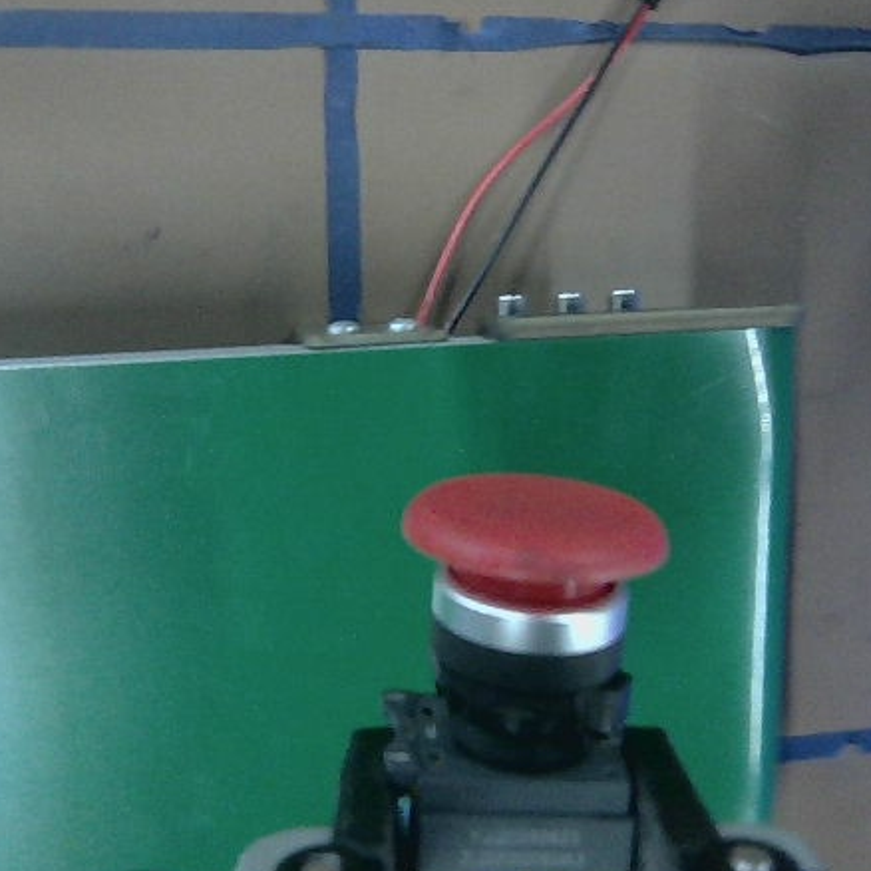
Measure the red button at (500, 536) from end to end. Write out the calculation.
True size ≈ 4.1 cm
Edges: (402, 523), (664, 560)
Size in pixels = √((664 − 402)² + (560 − 523)²) = 265 px
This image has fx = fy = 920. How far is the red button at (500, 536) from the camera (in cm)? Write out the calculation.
Distance = focal length × true size ÷ size in pixels = 920 × 4.1 ÷ 265 = 14.2 cm
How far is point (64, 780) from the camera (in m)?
0.224
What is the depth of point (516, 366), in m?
0.224
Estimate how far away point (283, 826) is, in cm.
23.4
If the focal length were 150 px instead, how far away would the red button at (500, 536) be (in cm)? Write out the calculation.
Distance = focal length × true size ÷ size in pixels = 150 × 4.1 ÷ 265 = 2.3 cm
